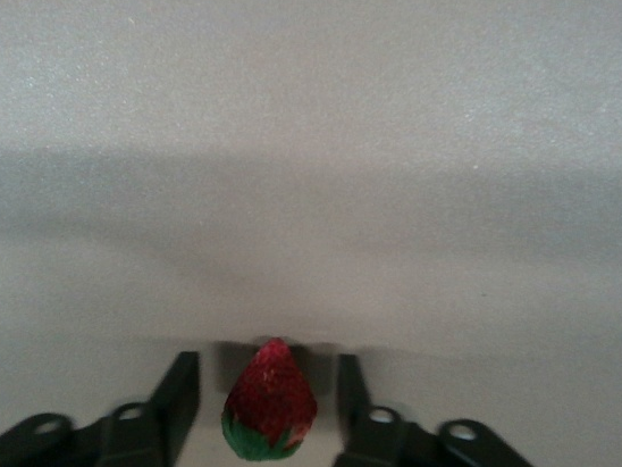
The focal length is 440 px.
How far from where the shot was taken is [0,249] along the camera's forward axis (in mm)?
159

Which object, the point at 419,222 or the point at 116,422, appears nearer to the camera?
the point at 116,422

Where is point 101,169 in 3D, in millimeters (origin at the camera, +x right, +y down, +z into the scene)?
(-74, -23, 152)

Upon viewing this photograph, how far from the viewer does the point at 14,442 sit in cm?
9.9

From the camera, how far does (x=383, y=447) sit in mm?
102

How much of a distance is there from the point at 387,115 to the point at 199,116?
2.51 inches

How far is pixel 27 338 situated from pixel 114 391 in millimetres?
39

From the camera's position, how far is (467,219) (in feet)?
0.50

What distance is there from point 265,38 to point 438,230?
0.09m

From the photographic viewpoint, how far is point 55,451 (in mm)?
101

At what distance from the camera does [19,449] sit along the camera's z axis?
0.318 ft

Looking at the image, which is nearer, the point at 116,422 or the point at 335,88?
the point at 116,422

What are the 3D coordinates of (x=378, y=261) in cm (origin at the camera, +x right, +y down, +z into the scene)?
(2.4, 1.0, 15.6)

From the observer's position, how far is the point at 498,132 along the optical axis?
147mm

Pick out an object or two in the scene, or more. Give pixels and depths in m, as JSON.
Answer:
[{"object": "strawberry", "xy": [270, 402], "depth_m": 0.143}]

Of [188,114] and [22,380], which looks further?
[22,380]

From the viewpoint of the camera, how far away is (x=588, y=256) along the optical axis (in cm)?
15.4

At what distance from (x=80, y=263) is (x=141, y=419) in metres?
0.07
